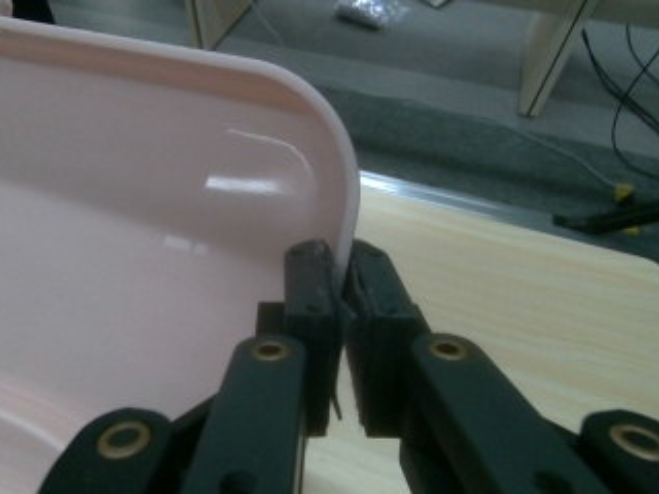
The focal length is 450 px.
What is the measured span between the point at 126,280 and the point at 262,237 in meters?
0.055

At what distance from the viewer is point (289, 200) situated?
0.158 metres

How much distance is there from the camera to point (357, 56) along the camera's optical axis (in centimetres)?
175.6

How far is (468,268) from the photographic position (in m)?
0.375

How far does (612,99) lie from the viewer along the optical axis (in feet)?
5.405

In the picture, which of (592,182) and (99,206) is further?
(592,182)

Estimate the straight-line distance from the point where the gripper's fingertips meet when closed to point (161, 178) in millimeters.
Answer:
87

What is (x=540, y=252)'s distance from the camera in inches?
15.36

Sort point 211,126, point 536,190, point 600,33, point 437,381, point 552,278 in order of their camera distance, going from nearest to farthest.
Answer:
point 437,381 → point 211,126 → point 552,278 → point 536,190 → point 600,33

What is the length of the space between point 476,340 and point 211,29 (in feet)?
5.531

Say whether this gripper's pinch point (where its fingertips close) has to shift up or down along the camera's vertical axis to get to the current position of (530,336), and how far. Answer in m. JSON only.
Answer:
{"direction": "down", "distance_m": 0.059}

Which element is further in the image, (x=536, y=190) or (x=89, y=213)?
(x=536, y=190)

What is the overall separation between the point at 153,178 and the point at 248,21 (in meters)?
1.996

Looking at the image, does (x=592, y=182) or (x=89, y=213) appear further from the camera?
(x=592, y=182)

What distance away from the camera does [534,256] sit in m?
0.387

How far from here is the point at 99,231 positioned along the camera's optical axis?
16.6 centimetres

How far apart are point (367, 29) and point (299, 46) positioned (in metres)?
0.310

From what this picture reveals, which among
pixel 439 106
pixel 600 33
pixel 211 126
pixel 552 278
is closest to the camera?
pixel 211 126

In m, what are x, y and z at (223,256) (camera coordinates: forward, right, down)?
(0.162, -0.039, 0.003)

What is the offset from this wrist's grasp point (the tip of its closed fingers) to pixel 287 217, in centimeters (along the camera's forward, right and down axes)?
(4.6, -1.4, -1.7)

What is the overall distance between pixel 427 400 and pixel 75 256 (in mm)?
151

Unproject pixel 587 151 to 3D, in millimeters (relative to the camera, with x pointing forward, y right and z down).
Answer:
(1480, 810, -302)

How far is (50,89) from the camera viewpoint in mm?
163

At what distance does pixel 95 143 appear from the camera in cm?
16.5

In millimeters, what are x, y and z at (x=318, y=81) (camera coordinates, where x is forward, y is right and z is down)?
(1650, -44, -611)

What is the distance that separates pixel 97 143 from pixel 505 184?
136.5cm

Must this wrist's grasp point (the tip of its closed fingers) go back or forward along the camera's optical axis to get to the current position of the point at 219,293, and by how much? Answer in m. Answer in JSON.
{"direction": "forward", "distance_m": 0.048}
